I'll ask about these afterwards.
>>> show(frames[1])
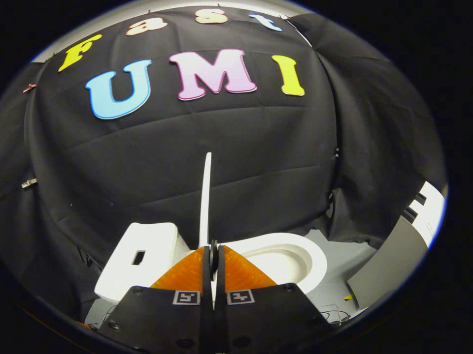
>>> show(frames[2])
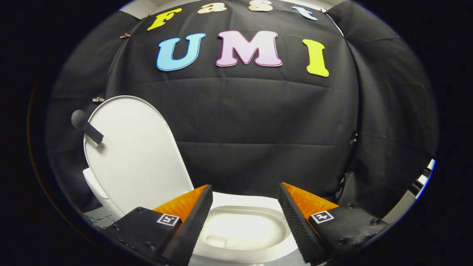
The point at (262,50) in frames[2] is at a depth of 618 mm.
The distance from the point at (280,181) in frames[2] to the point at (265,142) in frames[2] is 297 mm.
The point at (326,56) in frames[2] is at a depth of 588 mm.
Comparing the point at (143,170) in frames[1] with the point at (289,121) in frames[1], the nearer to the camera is the point at (143,170) in frames[1].
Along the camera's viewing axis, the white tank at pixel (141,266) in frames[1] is 301 mm out.
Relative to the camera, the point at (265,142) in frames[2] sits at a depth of 697 mm.
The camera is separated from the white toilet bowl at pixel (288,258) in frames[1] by 581 mm.
